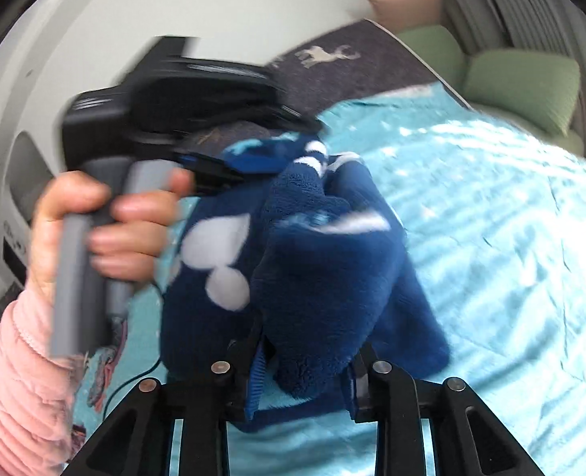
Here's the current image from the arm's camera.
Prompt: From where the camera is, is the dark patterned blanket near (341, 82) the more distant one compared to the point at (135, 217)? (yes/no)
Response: Yes.

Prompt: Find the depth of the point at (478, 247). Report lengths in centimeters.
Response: The point at (478, 247) sits about 19.0 centimeters away.

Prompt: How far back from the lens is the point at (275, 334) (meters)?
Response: It's about 0.094 meters away.

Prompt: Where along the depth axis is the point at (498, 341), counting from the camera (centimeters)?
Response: Its depth is about 11.9 centimeters.

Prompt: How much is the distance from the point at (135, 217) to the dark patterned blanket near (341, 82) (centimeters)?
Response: Just about 93.2 centimeters.

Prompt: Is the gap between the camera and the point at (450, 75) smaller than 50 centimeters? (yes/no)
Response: No.

